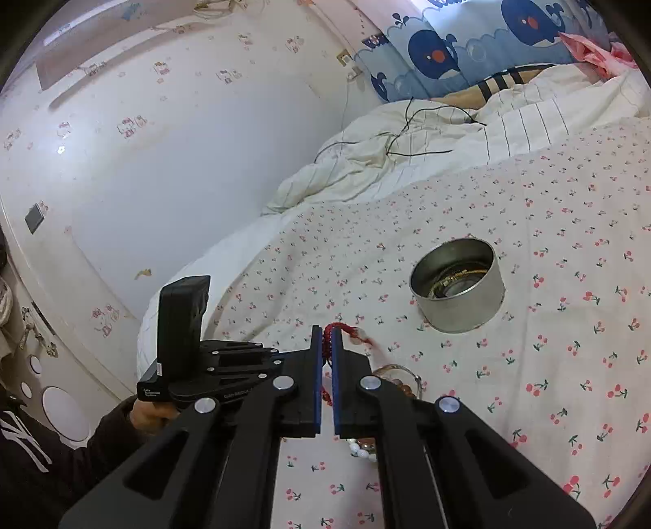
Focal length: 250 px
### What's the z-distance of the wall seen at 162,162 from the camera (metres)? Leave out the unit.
0.724

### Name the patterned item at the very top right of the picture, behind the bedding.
It is a piece of blue fabric printed with dark blue whales, which looks like a curtain.

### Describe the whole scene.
A black gripper reaches over a bed covered in a pale sheet with a small red cherry print, holding something red between its jaws. A round container sits on the sheet, with rumpled white bedding and blue whale-patterned fabric further back. A pale wall with small printed figures is on the left, and a person's hand and dark sleeve show at the lower left.

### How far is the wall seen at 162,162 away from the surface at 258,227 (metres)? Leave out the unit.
0.488

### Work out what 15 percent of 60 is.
It's 9.

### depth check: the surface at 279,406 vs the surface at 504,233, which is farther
surface at 504,233

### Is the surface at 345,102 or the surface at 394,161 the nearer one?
surface at 394,161

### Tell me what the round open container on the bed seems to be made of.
It seems to be made of shiny, silver-coloured metal.

